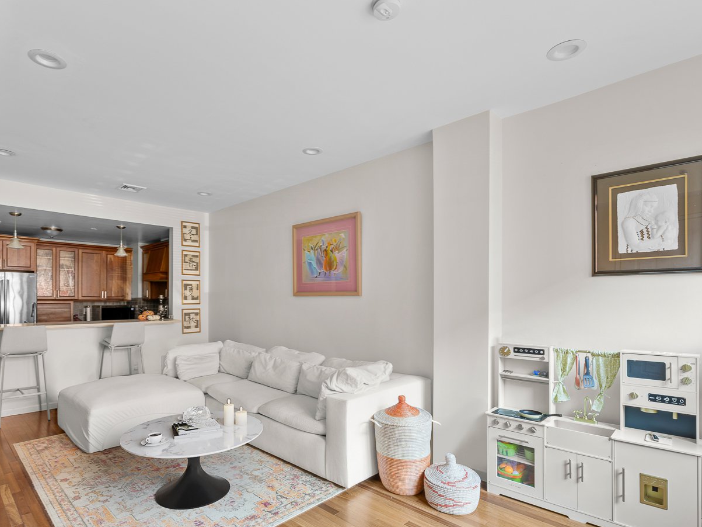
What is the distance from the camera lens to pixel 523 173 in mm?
3172

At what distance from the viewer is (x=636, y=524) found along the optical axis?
231 cm

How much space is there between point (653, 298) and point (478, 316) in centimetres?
100

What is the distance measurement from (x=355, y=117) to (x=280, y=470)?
2.64 metres

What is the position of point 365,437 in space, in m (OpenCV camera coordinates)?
(0.09, 1.27, 3.02)

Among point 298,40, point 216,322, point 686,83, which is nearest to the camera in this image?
point 298,40

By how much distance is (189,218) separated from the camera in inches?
233

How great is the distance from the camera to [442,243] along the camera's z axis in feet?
10.9

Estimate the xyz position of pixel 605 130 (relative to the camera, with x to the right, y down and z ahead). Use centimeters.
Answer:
(155, -80, 285)

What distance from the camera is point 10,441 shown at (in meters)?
3.57

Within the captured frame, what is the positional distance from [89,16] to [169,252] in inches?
166

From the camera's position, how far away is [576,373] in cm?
280

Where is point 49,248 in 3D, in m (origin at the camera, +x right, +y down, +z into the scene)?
(-5.02, -0.22, 6.93)

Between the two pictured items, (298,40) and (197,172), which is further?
(197,172)

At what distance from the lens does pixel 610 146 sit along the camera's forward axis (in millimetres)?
2820

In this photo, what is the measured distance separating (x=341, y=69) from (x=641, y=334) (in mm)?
2311

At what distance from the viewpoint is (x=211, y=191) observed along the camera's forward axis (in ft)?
16.4

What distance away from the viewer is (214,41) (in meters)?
2.19

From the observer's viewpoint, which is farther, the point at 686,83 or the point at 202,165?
the point at 202,165

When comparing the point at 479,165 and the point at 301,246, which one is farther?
the point at 301,246

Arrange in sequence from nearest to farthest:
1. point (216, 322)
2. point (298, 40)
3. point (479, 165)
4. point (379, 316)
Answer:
1. point (298, 40)
2. point (479, 165)
3. point (379, 316)
4. point (216, 322)

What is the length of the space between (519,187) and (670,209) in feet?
2.89

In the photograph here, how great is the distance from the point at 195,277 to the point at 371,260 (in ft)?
9.90
